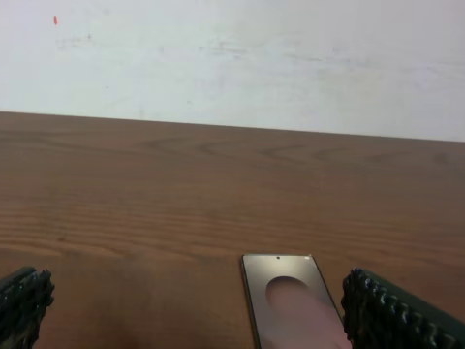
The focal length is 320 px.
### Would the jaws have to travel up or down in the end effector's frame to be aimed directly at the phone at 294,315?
down

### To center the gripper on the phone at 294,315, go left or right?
right

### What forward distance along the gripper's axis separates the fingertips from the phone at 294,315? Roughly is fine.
0.12 m

